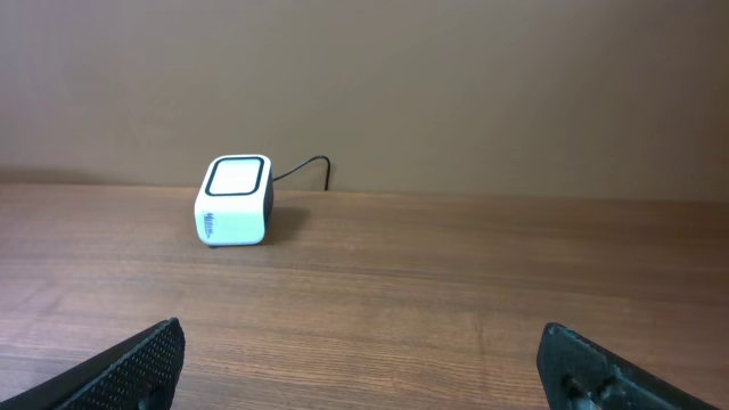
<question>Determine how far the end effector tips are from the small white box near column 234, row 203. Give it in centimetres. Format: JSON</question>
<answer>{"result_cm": 41.1}</answer>
